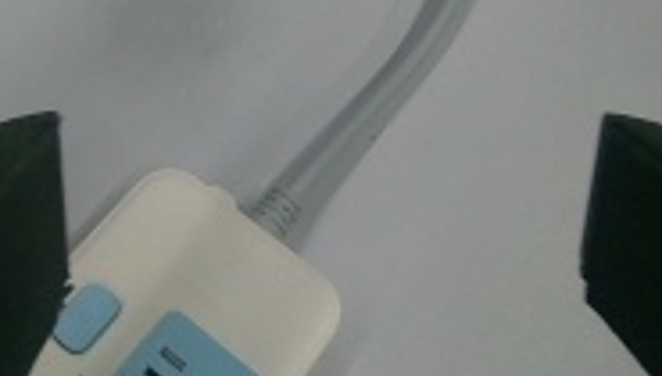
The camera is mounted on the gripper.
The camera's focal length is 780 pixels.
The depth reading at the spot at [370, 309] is twenty-five centimetres.
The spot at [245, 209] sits twenty-six centimetres from the camera.
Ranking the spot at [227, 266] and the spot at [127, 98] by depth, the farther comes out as the spot at [127, 98].
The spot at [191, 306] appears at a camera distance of twenty-one centimetres.
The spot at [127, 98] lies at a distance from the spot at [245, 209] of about six centimetres.
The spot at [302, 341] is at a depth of twenty-two centimetres.
